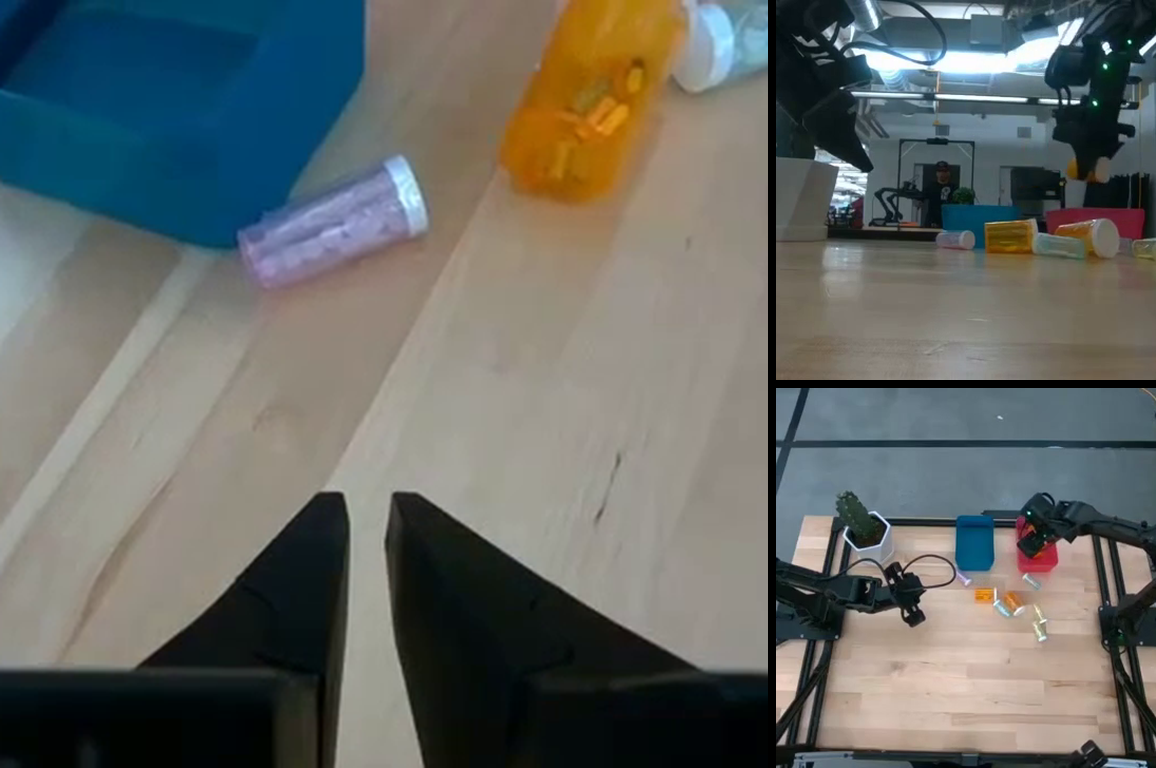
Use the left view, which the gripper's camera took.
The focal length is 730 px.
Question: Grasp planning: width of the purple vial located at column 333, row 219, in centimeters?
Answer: 2.3

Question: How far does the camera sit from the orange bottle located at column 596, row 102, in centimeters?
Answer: 23.4

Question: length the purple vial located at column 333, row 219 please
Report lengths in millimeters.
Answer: 62

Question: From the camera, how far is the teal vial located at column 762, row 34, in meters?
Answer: 0.245

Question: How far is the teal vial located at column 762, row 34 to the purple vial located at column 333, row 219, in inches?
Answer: 6.3

